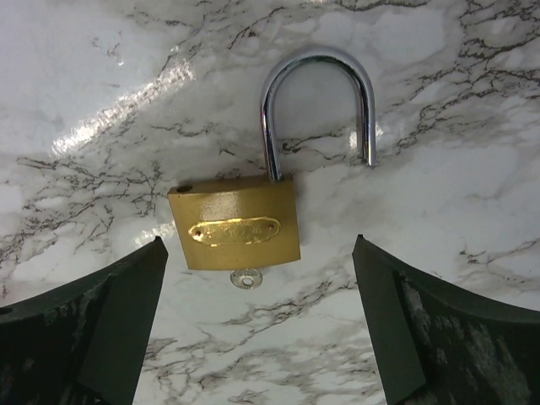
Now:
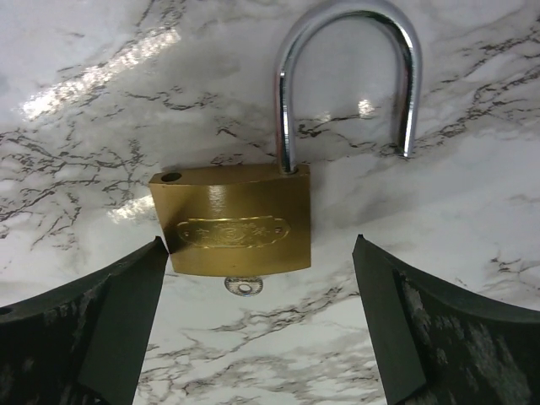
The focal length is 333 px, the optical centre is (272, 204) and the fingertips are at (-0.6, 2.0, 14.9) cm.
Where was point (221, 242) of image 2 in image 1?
[225, 240]
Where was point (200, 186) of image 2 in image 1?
[207, 194]
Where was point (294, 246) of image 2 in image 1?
[285, 241]
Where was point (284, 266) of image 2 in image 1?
[278, 258]
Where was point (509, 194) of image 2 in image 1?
[464, 193]
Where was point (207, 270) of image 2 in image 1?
[214, 265]
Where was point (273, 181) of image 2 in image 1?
[264, 188]
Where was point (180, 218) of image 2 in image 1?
[192, 221]
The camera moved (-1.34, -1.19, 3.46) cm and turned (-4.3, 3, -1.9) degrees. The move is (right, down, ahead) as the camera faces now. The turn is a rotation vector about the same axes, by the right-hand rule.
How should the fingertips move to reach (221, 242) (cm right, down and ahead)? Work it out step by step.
In image 1: (225, 240)
Lens distortion: small
Corrected for the turn = (225, 240) rotated by (4.3, -3, 1.9) degrees = (207, 213)
Disparity in y = 213 - 242 = -29 px
Pixels from centre = 213 - 204 = 9 px
Depth = (focal length · move down - pixels from centre · move ahead) / disparity = (333 · (-1.19) - 9 · 3.46) / (-29) = (-396.27 - 31.14) / (-29) = -427.41 / (-29) = 14.7 cm
Right of the camera = (x - centre x) · depth / focal length = (221 - 272) · 14.7 / 333 = -2.3 cm
Down from the camera = (y - centre y) · depth / focal length = (242 - 204) · 14.7 / 333 = 1.7 cm
Offset = (right, down, depth) - fingertips = (-2.3, 1.7, 14.7) - (-0.6, 2.0, 14.9) = (-1.7, -0.3, -0.2) cm
Is that point where the fingertips would close? yes
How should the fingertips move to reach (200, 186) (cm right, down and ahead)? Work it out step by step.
In image 1: (207, 194)
Lens distortion: small
Corrected for the turn = (207, 194) rotated by (4.3, -3, 1.9) degrees = (189, 166)
Disparity in y = 166 - 186 = -20 px
Pixels from centre = 166 - 204 = -38 px
Depth = (focal length · move down - pixels from centre · move ahead) / disparity = (333 · (-1.19) - (-38) · 3.46) / (-20) = (-396.27 - (-131.48)) / (-20) = -264.79 / (-20) = 13.2 cm
Right of the camera = (x - centre x) · depth / focal length = (200 - 272) · 13.2 / 333 = -2.9 cm
Down from the camera = (y - centre y) · depth / focal length = (186 - 204) · 13.2 / 333 = -0.7 cm
Offset = (right, down, depth) - fingertips = (-2.9, -0.7, 13.2) - (-0.6, 2.0, 14.9) = (-2.3, -2.7, -1.7) cm
Is that point where the fingertips would close? no
